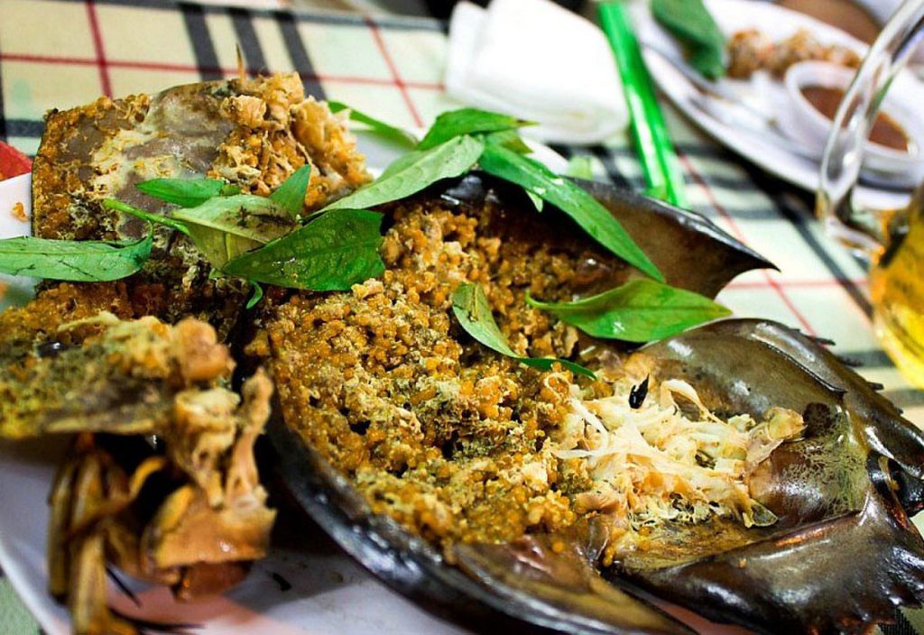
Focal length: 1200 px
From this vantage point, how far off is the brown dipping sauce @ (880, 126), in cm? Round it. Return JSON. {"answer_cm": 63}
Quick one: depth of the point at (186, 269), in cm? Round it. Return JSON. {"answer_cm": 35}
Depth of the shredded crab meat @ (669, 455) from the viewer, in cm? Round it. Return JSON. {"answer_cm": 36}
